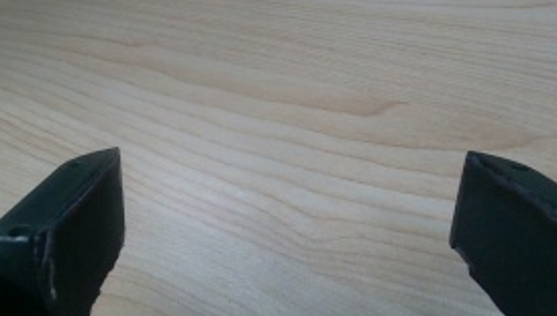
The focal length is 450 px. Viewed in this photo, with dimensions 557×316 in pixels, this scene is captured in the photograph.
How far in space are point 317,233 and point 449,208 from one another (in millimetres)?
44

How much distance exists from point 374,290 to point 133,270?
7.5 cm

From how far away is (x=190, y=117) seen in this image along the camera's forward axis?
0.188m

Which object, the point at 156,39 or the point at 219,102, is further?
the point at 156,39

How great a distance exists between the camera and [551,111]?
17.8 cm

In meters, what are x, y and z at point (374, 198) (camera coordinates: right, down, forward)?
(0.032, 0.014, 0.154)

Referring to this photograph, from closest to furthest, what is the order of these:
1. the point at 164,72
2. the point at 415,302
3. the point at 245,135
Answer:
the point at 415,302, the point at 245,135, the point at 164,72

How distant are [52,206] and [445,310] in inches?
4.22

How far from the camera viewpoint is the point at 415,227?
14.6cm

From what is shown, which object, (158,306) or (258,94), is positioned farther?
(258,94)

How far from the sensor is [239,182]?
0.162 metres

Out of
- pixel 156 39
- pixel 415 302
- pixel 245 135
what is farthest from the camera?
pixel 156 39

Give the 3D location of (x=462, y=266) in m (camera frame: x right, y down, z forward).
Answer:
(0.054, 0.032, 0.136)

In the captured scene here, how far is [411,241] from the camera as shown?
0.466 feet

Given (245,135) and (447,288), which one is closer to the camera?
(447,288)

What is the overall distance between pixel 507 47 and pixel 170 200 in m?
0.163

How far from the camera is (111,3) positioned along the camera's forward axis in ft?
0.864

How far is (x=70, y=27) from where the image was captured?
247 millimetres

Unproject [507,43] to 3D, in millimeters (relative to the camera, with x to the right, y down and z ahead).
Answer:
(103, -52, 209)

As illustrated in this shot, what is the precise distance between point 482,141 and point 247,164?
3.42 inches

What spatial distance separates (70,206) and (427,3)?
0.221 meters

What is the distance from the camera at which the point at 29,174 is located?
0.559 feet

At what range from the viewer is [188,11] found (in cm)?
24.9
